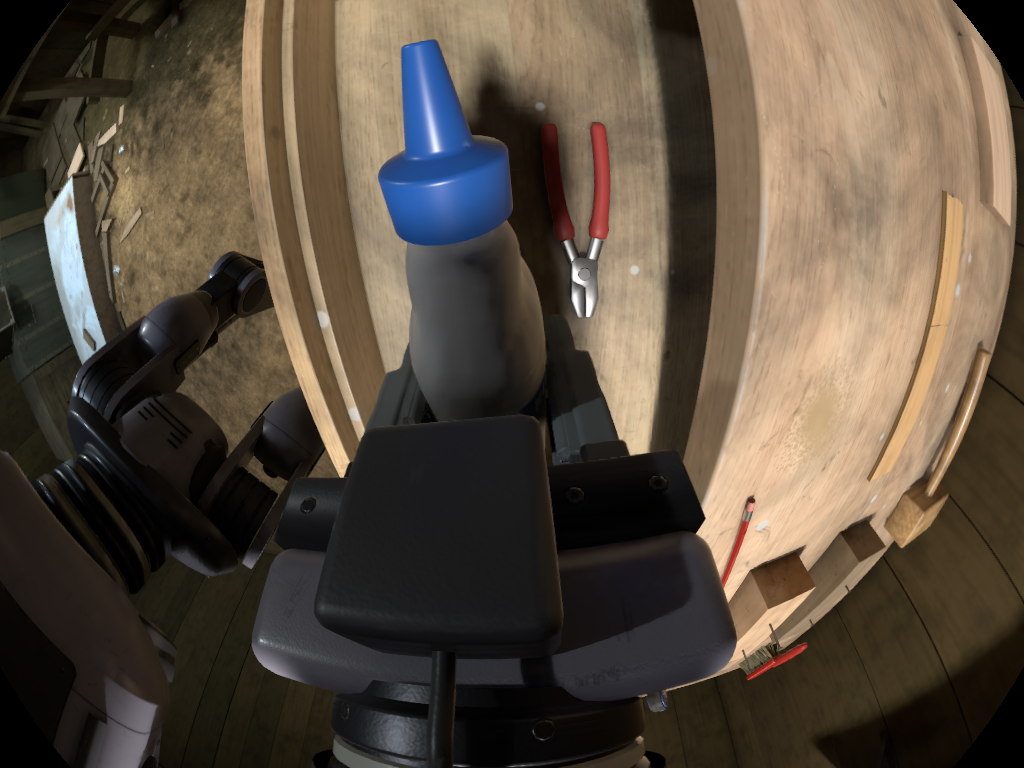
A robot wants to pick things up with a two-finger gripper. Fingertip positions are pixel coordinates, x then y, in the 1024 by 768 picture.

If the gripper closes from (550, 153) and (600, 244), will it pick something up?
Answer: No

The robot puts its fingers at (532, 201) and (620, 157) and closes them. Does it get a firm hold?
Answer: Yes

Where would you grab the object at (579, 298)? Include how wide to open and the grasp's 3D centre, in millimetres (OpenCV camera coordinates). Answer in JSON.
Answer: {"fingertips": [[531, 176], [608, 246]], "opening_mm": 90, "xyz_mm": [50, -146, 271]}

